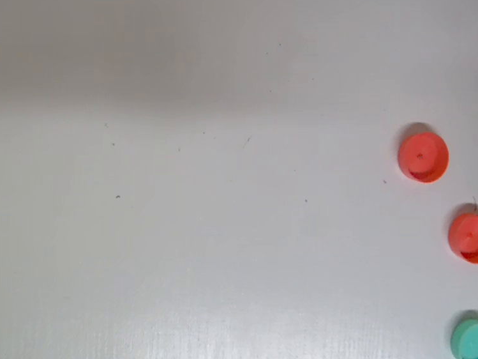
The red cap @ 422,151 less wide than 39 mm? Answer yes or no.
yes
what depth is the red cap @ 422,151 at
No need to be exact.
about 24 cm
